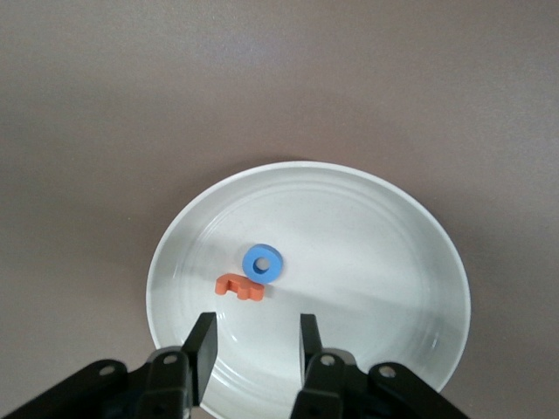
What's the z-distance of the spot at pixel (156,195) from the camera? 22.3 cm
Compute the depth of the beige plate at (419,262) in camera coordinates. 20.5 cm
Give me the depth of the spot at pixel (534,121). 18.9 cm
